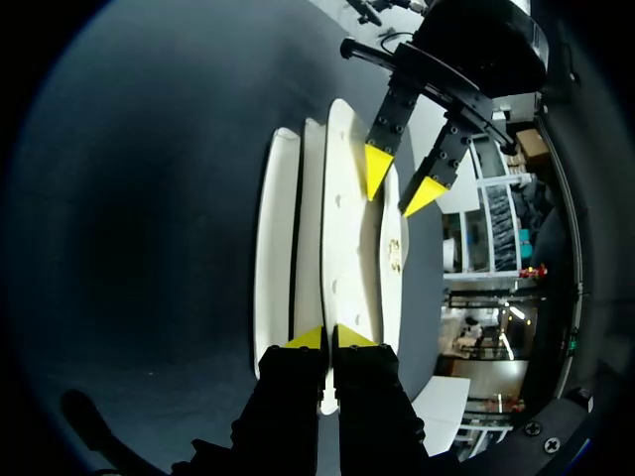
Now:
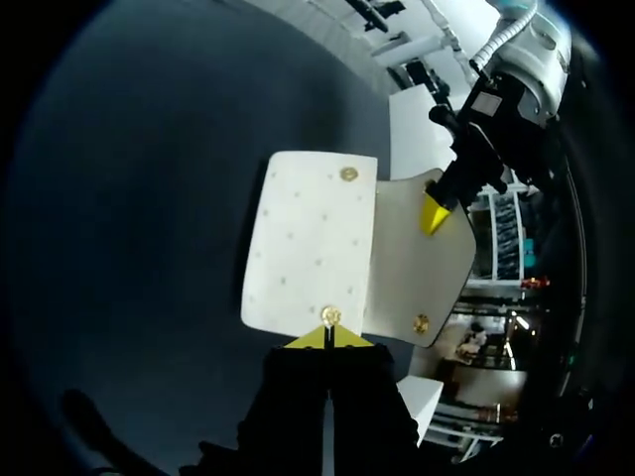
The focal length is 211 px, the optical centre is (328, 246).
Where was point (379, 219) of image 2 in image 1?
hidden
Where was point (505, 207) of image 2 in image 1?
[499, 199]
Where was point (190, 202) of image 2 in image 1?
[193, 157]
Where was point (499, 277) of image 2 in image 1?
[497, 268]
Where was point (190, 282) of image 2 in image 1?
[195, 301]
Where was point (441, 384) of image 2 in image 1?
[467, 382]
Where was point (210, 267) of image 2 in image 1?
[230, 271]
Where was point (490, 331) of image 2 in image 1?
[484, 324]
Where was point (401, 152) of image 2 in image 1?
[422, 136]
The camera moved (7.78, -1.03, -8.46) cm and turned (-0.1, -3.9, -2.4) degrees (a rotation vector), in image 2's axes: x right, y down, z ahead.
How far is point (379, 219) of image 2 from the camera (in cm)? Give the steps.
In image 1: hidden, so can't triangulate
Depth ≈ 25.2 cm
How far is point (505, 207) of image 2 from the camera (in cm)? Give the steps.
In image 1: (499, 199)
Lens distortion: too large to triangulate
Depth ≈ 185.9 cm
